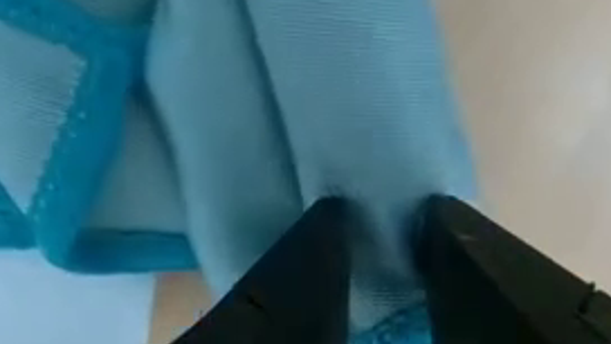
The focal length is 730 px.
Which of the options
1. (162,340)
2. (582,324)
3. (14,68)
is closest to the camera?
(582,324)

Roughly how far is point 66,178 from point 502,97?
8.1 cm

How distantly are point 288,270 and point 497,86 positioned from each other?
0.250 ft

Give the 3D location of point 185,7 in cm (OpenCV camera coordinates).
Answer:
(-1.7, -2.4, 10.4)

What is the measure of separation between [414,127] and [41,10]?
5.5 centimetres

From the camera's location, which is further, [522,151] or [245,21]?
[522,151]

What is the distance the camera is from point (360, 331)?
111mm

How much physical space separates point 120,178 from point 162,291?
25 millimetres

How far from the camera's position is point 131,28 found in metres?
0.106

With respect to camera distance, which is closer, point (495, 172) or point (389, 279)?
point (389, 279)

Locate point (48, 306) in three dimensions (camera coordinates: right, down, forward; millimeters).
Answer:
(-42, 22, 120)

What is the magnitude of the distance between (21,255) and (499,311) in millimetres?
77

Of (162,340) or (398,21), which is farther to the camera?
(162,340)

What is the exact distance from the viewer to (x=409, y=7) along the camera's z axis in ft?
0.341

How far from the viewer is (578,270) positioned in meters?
0.158

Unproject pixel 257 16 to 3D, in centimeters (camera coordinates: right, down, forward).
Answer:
(-0.7, -2.2, 10.3)

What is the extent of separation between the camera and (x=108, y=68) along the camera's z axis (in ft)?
0.335

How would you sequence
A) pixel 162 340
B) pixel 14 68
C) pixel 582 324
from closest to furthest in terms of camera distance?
pixel 582 324 < pixel 14 68 < pixel 162 340

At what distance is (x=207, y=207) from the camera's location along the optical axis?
11.2 centimetres

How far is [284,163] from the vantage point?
11.1 cm

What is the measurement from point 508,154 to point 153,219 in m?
0.071

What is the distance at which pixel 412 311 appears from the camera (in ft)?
0.355

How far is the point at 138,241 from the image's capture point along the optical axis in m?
0.115
